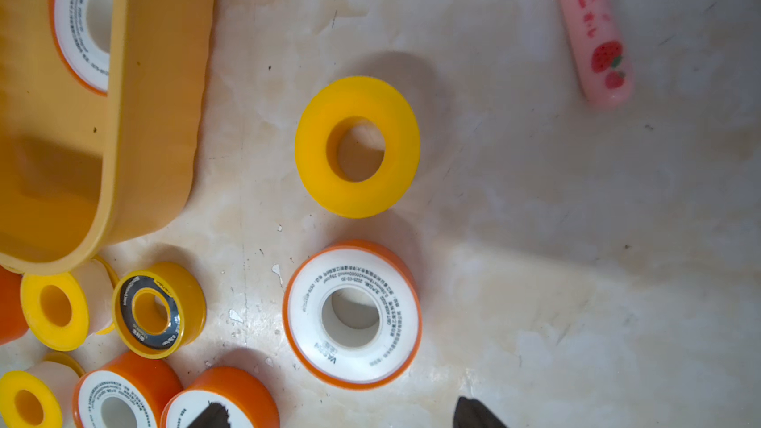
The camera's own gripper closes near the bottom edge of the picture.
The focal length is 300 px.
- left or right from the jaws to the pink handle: right
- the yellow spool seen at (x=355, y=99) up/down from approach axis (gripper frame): up by 3 inches
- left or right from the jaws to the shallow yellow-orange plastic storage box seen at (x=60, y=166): left
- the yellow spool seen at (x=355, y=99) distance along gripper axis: 3 inches
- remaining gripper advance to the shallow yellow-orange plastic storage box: 6 inches
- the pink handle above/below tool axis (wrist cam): up by 4 inches
